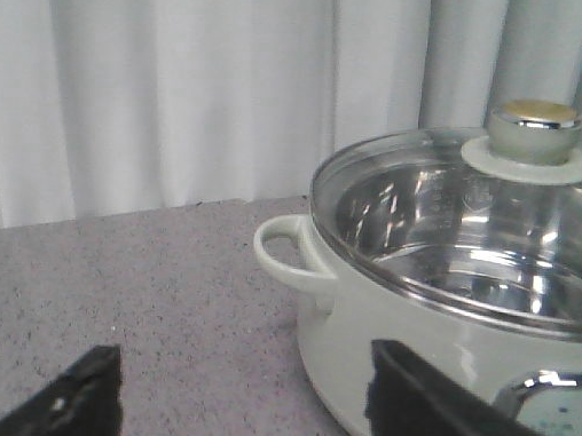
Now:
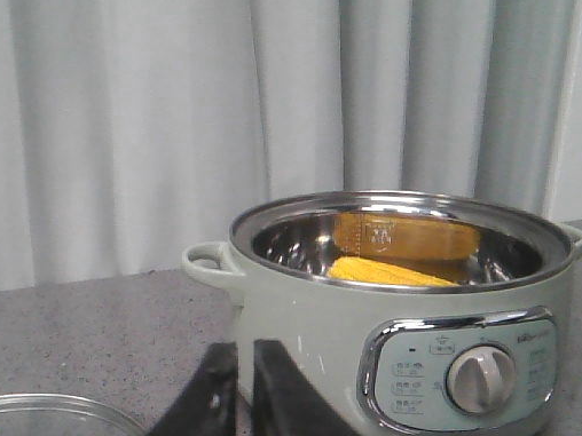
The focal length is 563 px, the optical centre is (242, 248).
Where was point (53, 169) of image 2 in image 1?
[88, 88]
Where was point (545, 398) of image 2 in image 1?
out of view
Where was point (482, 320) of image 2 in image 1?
out of view
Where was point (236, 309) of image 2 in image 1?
[321, 314]
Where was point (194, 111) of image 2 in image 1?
[253, 16]
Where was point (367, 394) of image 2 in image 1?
out of view
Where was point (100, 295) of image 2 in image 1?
[146, 234]
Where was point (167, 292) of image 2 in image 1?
[220, 232]
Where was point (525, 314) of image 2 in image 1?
out of view
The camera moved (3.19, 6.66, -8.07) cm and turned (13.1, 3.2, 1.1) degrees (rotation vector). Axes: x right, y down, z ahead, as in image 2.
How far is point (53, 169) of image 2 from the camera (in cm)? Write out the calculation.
In image 1: (88, 88)
Lens distortion: small
With the camera's turn undone = (88, 88) rotated by (-13.1, -3.2, -1.1) degrees = (58, 223)
Shift in y = 223 − 169 = 54 px
Pixels from centre = 223 − 248 = -25 px
Depth = (focal length × move down − pixels from centre × move ahead) ÷ shift = (563 × 6.66 − (-25) × (-8.07)) ÷ 54 = (3749.58 − 201.75) ÷ 54 = 3547.83 ÷ 54 = 65.7 cm
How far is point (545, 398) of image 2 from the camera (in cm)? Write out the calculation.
In image 1: out of view, so can't triangulate
Depth ≈ 34.0 cm
